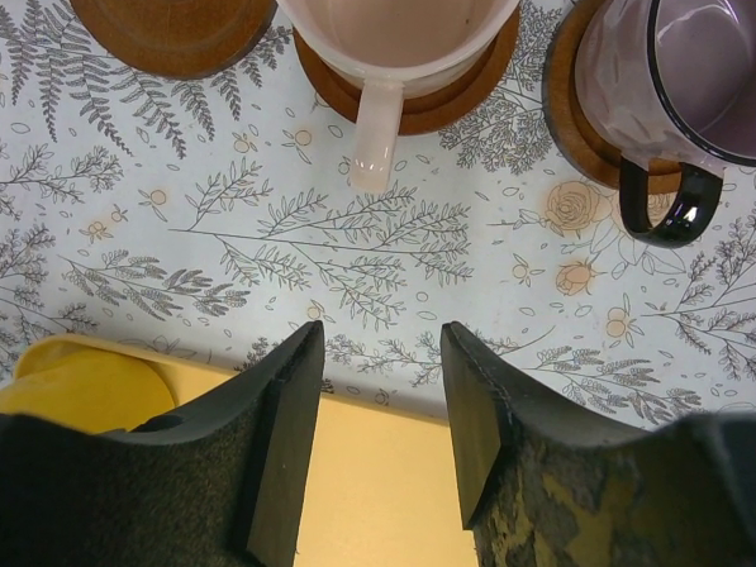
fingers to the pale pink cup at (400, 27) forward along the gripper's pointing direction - 16.3 centimeters
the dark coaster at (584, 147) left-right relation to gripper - right
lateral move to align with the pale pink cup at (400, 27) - 0.8 centimeters to the right
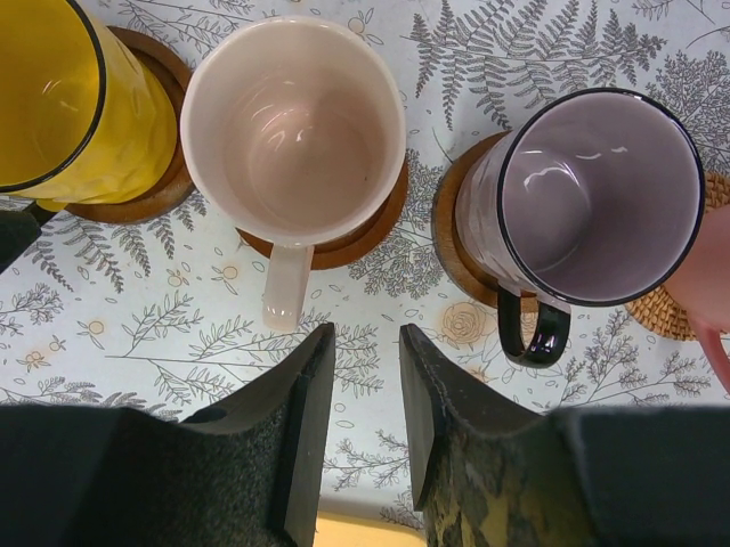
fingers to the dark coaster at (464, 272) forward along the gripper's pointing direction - 9.1 centimeters
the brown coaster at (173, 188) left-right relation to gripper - left
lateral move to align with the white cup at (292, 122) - 4.3 centimeters to the left
